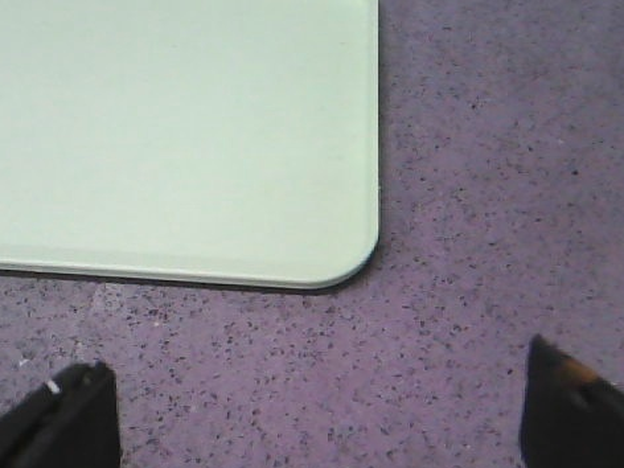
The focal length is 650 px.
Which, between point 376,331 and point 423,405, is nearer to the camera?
point 423,405

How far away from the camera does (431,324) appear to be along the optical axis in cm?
29.4

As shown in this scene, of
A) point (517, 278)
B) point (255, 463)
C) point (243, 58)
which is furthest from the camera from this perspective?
point (243, 58)

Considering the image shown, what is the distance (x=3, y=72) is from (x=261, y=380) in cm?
25.8

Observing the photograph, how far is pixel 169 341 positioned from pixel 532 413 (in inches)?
7.86

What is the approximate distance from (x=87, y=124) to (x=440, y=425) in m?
0.247

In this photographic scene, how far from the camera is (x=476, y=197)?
0.342 metres

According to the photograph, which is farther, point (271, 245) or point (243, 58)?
point (243, 58)

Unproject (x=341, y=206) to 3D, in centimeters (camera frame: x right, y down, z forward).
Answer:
(1.5, -1.4, 33.2)

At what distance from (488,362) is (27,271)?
0.702ft

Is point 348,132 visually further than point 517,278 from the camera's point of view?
Yes

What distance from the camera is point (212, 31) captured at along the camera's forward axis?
16.71 inches

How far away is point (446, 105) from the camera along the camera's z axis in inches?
15.29

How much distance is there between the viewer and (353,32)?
1.405 feet

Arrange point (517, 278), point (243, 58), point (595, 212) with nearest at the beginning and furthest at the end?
point (517, 278)
point (595, 212)
point (243, 58)

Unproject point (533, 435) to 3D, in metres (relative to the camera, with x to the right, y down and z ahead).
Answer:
(0.037, 0.034, 0.112)

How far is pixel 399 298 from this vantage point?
302mm

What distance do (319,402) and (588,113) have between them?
0.243 meters

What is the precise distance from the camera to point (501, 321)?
0.967 ft

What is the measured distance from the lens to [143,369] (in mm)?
276

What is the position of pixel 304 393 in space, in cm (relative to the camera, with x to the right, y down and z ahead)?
(-0.3, 6.6, 27.1)

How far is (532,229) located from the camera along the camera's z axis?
330 millimetres

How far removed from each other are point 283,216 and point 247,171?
3.7 centimetres
